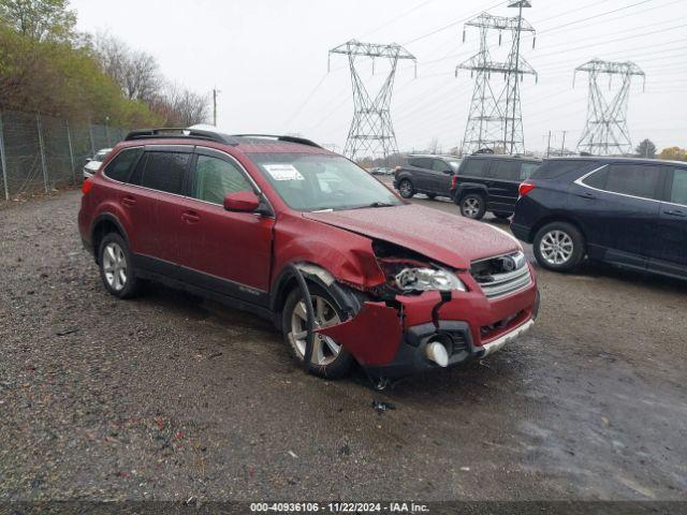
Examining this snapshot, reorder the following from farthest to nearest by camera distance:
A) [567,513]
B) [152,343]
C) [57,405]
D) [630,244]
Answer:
1. [630,244]
2. [152,343]
3. [57,405]
4. [567,513]

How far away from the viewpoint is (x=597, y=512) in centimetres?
263

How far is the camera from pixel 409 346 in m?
3.35

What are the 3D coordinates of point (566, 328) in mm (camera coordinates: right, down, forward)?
(2195, 703, 5395)

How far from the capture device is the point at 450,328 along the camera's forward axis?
11.2 ft

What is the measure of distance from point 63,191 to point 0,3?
21.9ft

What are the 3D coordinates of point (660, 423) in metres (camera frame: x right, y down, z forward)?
(2.04, 1.07, 3.53)

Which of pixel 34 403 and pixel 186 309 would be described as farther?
pixel 186 309

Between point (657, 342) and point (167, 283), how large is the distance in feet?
15.2

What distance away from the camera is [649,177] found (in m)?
7.22

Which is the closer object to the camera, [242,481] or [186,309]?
[242,481]

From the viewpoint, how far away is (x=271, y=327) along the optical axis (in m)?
5.04

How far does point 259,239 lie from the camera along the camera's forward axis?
427 centimetres

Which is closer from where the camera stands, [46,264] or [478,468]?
[478,468]

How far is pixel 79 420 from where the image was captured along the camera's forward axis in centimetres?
329

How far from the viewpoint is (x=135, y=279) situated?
556 centimetres

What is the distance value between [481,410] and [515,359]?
3.43 ft

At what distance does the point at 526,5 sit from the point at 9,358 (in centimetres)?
3991

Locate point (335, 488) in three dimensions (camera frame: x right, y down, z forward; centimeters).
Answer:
(-4, 116, 275)

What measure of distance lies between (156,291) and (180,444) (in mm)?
3333

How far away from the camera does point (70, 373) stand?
3.90m

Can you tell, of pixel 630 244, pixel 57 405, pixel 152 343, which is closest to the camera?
pixel 57 405

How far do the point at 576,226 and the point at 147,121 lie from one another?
1471 inches
